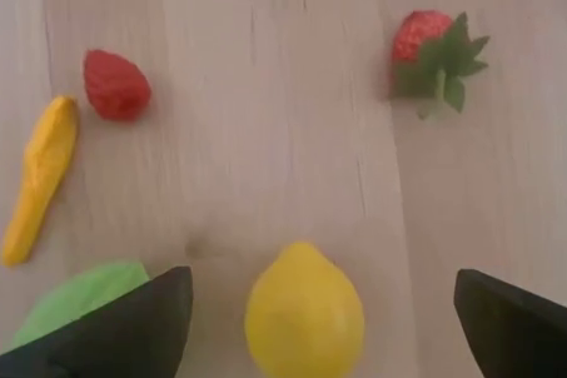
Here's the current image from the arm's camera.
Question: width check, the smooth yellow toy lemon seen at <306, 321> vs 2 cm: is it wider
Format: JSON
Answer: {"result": true}

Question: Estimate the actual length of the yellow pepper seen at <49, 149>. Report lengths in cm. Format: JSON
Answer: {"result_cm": 6.7}

